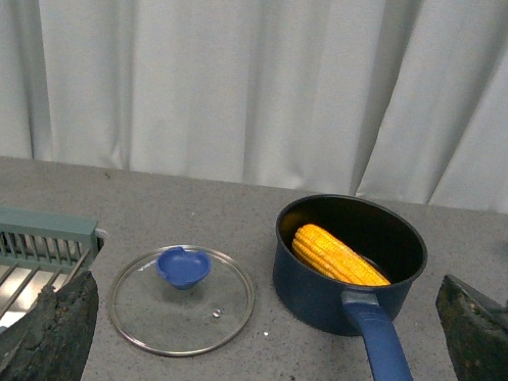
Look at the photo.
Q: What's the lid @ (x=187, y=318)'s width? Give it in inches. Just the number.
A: 6.5
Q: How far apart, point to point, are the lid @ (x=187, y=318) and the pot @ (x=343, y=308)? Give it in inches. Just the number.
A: 6.8
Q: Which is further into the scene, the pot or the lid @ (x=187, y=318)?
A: lid
